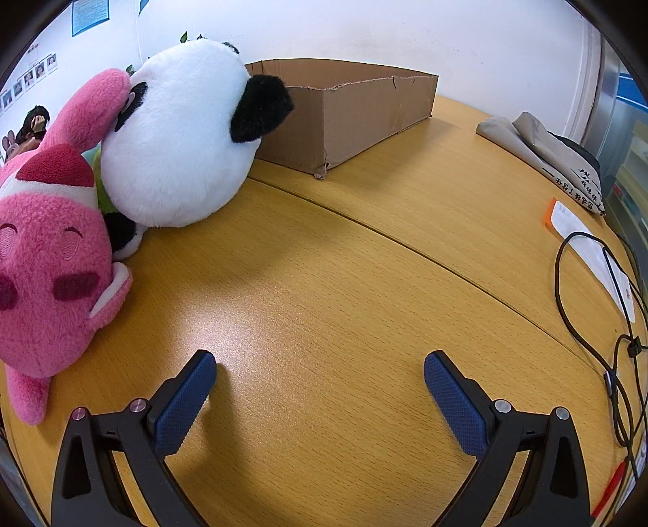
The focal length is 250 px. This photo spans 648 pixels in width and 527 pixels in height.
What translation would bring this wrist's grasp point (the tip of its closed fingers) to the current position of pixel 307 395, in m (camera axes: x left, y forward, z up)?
(0.007, -0.023, -0.017)

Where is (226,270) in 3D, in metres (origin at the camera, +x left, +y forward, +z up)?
(0.059, 0.149, 0.006)

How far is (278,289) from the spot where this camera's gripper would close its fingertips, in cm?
4.1

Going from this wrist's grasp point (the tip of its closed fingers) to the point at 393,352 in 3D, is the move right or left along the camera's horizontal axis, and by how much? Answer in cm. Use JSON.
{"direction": "right", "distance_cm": 3.5}

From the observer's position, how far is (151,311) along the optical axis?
0.430 ft

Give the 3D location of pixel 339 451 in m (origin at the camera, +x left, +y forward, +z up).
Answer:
(-0.008, 0.091, -0.076)

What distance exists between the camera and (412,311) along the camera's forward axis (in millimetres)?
129

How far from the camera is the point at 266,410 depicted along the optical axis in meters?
0.10

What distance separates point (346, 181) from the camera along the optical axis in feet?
0.65

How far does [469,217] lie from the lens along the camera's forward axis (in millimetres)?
171

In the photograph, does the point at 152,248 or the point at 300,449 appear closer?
the point at 300,449

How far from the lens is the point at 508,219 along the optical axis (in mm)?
172

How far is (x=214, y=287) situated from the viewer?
5.56 inches

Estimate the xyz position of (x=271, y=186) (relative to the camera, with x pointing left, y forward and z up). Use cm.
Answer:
(4.1, 19.8, 7.8)

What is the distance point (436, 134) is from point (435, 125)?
2.23 inches

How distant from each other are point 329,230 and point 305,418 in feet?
0.38

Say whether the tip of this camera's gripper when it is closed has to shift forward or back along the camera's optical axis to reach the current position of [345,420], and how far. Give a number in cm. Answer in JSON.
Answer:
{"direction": "back", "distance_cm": 3.0}

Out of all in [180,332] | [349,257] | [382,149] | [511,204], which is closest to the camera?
[180,332]

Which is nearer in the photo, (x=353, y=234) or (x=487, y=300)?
(x=487, y=300)

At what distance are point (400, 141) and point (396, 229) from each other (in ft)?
0.54

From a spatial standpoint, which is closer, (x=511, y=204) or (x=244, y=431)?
(x=244, y=431)

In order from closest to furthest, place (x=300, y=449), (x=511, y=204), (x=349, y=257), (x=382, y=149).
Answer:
(x=300, y=449)
(x=349, y=257)
(x=511, y=204)
(x=382, y=149)

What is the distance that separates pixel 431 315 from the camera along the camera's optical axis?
0.13 m

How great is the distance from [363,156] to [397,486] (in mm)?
261

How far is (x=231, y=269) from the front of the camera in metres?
0.15

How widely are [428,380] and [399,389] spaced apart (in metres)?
0.01

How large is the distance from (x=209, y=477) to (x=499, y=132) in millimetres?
539
